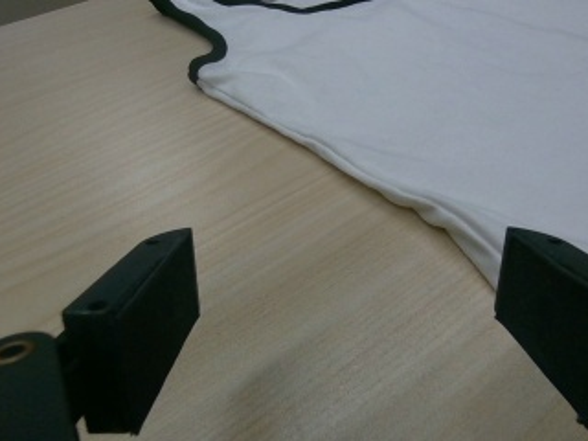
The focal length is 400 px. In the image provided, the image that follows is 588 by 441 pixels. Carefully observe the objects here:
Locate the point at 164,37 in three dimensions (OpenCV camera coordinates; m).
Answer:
(-0.099, -0.140, 0.311)

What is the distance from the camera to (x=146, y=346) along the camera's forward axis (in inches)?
2.84

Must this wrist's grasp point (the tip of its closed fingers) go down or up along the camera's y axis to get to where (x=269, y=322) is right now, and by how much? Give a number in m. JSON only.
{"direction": "down", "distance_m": 0.026}

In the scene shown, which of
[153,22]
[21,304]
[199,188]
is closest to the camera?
[21,304]

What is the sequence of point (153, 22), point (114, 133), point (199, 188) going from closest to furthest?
point (199, 188) → point (114, 133) → point (153, 22)

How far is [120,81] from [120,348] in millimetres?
250

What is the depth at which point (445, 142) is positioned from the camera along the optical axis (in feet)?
0.585

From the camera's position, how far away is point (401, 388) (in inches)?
4.43

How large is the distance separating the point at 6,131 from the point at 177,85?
0.103 metres

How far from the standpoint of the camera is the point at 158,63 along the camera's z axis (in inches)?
11.07

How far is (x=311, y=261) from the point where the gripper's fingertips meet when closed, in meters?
0.036

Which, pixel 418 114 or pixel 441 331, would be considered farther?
pixel 418 114

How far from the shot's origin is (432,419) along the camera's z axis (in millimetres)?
106

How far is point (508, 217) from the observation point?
14.5cm

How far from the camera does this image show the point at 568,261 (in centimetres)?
7.2

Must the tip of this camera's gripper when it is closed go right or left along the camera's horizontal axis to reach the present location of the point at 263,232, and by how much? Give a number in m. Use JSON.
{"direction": "left", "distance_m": 0.028}

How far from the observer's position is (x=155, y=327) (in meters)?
0.076

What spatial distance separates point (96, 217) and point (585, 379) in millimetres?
181

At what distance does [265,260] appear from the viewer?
15.1 centimetres

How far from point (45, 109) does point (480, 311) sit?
0.272 m

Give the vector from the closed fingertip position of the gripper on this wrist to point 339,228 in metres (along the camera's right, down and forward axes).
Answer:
(0.002, -0.004, 0.043)

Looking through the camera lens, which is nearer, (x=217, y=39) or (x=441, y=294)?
(x=441, y=294)

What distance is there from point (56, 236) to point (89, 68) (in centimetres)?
16.7

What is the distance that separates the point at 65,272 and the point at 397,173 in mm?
140

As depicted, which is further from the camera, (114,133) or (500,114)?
(114,133)

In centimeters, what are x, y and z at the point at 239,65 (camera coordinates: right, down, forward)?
(-3.4, -9.8, 25.4)

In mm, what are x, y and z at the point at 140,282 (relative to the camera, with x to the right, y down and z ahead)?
(-27, 11, 73)
